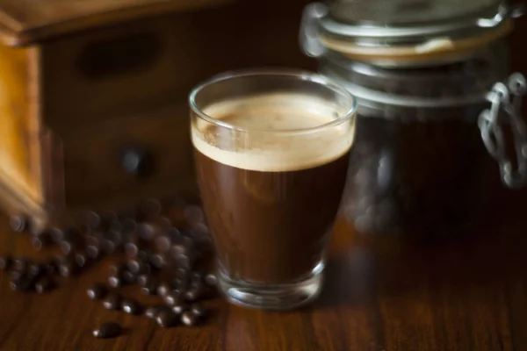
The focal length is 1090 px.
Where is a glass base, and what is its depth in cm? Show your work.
Location: (273, 291)
Edge pixels: (224, 294), (321, 288)
Apparent size = sqrt((321 - 224)**2 + (294 - 288)**2) = 97 px
True size ~ 3.9 cm
Distance = focal length * true size / apparent size = 1090 * 3.9 / 97 = 43.8 cm
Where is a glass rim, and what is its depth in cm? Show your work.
Location: (278, 74)
Edge pixels: (189, 95), (356, 98)
Apparent size = sqrt((356 - 189)**2 + (98 - 95)**2) = 167 px
True size ~ 6.8 cm
Distance = focal length * true size / apparent size = 1090 * 6.8 / 167 = 44.4 cm
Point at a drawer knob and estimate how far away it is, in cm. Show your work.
Location: (137, 161)
Edge pixels: (122, 152), (153, 171)
Apparent size = sqrt((153 - 122)**2 + (171 - 152)**2) = 36 px
True size ~ 1.6 cm
Distance = focal length * true size / apparent size = 1090 * 1.6 / 36 = 48.4 cm
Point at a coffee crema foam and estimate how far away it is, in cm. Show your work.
Location: (272, 143)
Edge pixels: (191, 132), (353, 132)
Apparent size = 353 - 191 = 162 px
True size ~ 6.2 cm
Distance = focal length * true size / apparent size = 1090 * 6.2 / 162 = 41.7 cm
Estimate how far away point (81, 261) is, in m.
0.460
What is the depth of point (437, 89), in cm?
45.0
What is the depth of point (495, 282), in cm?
44.9
